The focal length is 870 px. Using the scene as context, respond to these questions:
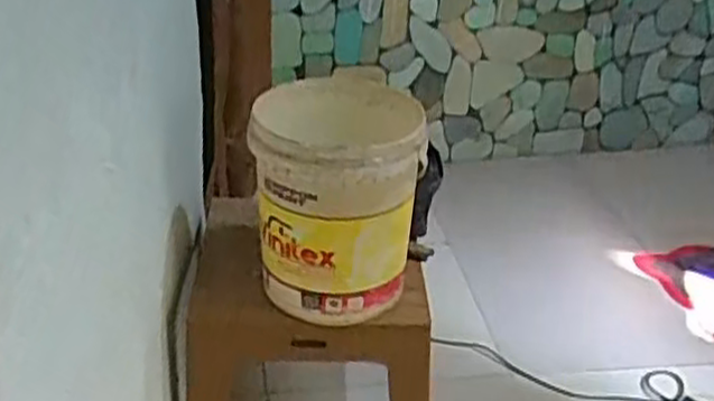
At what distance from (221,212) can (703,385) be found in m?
1.294

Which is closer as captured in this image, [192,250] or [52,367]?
[52,367]

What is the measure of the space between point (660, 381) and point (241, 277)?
1.193 metres

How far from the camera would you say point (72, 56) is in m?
1.025

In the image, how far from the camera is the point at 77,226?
111.2cm

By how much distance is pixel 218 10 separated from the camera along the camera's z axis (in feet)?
5.608

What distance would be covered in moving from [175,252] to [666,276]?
161.3 cm

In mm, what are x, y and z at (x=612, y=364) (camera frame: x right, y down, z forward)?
(652, 419, 2245)

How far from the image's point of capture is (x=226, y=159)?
6.835ft

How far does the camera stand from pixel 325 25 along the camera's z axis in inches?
93.34

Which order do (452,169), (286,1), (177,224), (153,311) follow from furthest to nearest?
1. (452,169)
2. (286,1)
3. (177,224)
4. (153,311)

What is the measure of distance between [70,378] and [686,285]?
6.485 ft

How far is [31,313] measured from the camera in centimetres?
98.2

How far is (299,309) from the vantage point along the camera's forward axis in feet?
5.099

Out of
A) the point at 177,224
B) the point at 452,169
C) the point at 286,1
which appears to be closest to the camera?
the point at 177,224

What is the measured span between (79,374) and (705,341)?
183.3 centimetres

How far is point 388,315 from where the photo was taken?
61.73 inches

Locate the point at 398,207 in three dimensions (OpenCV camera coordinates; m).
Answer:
(0.072, 0.013, 1.513)

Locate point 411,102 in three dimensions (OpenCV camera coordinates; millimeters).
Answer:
(97, -174, 1549)

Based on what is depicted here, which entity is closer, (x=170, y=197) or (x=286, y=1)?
(x=170, y=197)

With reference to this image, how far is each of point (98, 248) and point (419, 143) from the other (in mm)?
529

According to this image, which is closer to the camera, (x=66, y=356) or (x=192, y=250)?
(x=66, y=356)

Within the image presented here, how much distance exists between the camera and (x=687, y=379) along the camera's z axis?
88.52 inches
